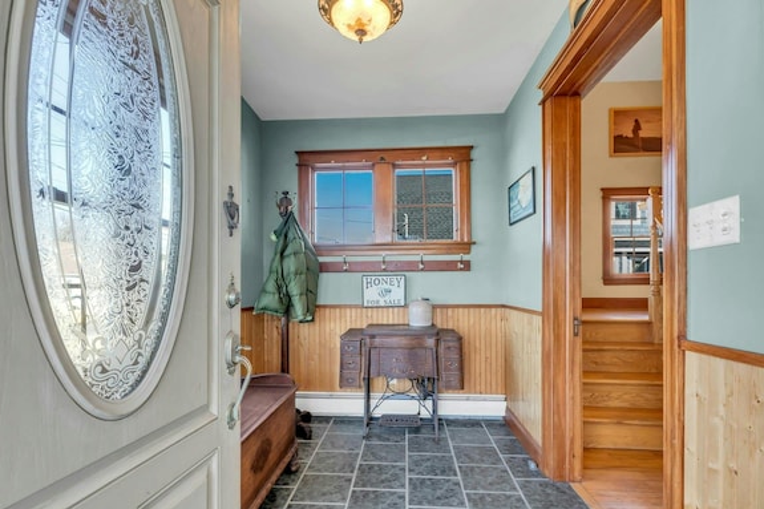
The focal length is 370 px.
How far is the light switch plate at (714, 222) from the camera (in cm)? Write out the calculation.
Opposite edges: (739, 195), (689, 249)
Physical span: about 20.9 cm
Apparent span = sqrt((739 - 689)^2 + (249 - 195)^2) = 74 px
Depth = focal length * physical span / apparent span = 370 * 20.9 / 74 = 104.5 cm
